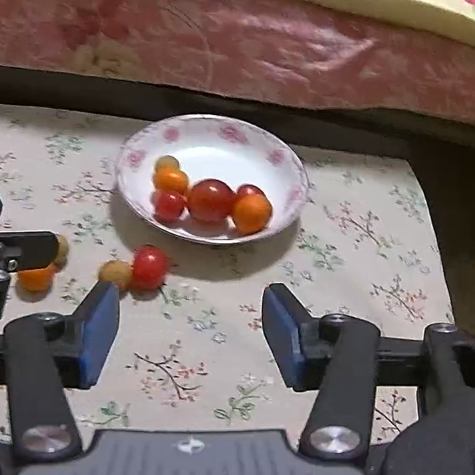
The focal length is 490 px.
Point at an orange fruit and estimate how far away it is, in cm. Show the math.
Location: (252, 211)
Endpoints: (233, 223), (270, 204)
Size in the image = √((270 − 233)² + (223 − 204)²) = 42 px
Physical size ≈ 3.4 cm
Depth = focal length × physical size ÷ size in the image = 490 × 3.4 ÷ 42 = 39.7 cm
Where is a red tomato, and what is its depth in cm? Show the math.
Location: (212, 199)
Endpoints: (187, 201), (235, 201)
Size in the image = 235 − 187 = 48 px
Physical size ≈ 4.0 cm
Depth = focal length × physical size ÷ size in the image = 490 × 4.0 ÷ 48 = 40.8 cm
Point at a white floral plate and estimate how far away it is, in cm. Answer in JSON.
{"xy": [234, 152], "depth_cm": 50.3}
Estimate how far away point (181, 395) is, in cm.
31.4
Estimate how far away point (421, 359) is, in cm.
8.1
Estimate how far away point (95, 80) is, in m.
0.527
